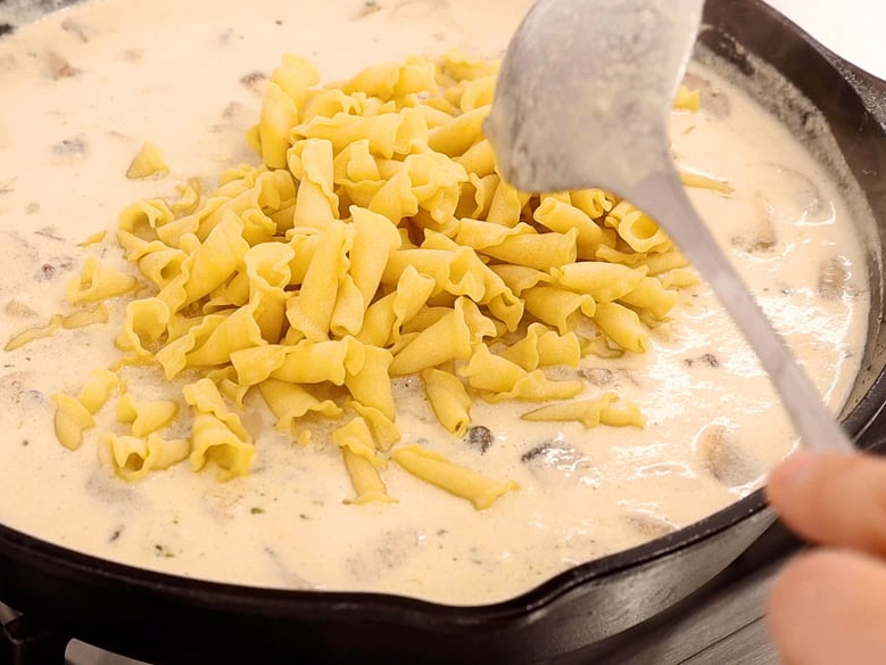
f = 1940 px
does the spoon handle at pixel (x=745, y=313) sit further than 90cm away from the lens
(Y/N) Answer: N
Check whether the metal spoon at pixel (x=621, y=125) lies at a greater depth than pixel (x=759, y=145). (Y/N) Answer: N
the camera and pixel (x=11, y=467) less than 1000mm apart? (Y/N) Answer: Y
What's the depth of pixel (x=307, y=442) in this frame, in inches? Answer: About 22.2in from the camera.
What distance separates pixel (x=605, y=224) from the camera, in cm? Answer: The depth is 61.1cm.
